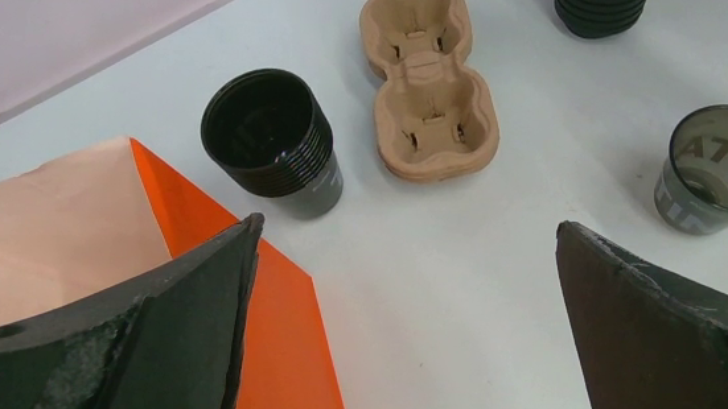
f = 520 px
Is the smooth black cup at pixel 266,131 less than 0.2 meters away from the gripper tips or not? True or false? False
